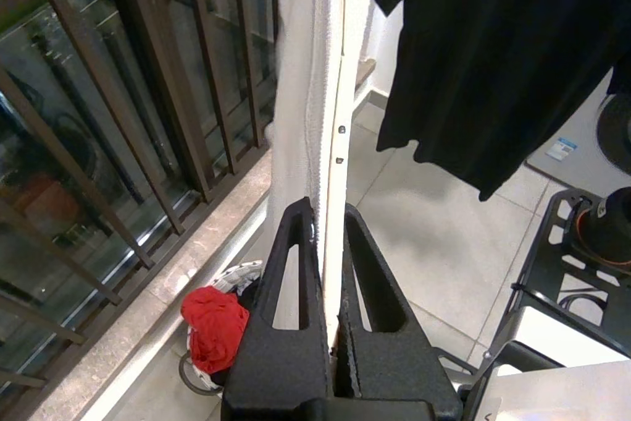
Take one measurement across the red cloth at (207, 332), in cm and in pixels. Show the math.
Actual span ≈ 18.8 cm
Edges: (197, 366), (221, 292)
Apparent span = √((221 - 197)² + (366 - 292)²) = 78 px
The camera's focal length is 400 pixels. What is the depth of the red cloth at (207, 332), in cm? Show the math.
Depth = focal length × actual span / apparent span = 400 × 18.8 / 78 = 96.4 cm
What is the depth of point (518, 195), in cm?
157.2
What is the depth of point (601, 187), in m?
1.47
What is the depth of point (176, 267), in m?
1.15
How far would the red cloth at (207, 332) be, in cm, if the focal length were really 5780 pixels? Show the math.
Depth = focal length × actual span / apparent span = 5780 × 18.8 / 78 = 1393.1 cm
